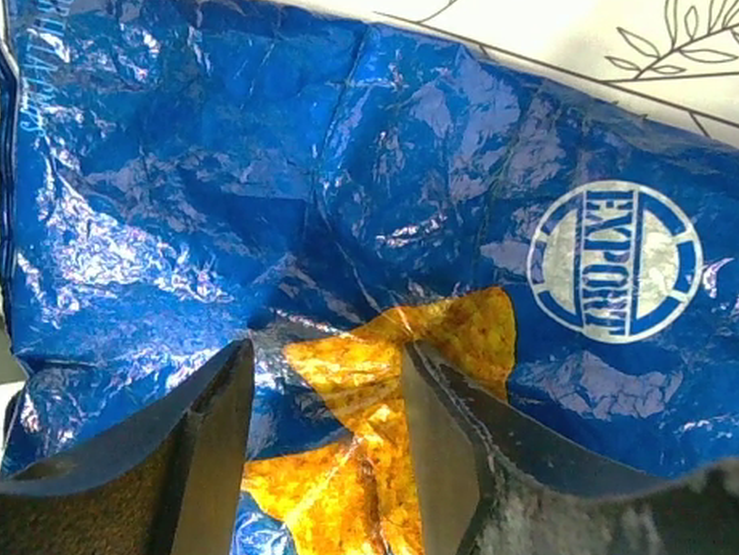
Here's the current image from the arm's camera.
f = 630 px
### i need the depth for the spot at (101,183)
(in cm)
14.5

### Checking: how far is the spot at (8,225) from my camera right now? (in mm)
149

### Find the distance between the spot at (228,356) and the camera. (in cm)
12.9

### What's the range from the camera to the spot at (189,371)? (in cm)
15.8

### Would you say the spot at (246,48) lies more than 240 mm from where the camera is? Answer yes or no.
No

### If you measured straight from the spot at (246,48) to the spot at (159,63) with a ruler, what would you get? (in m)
0.020

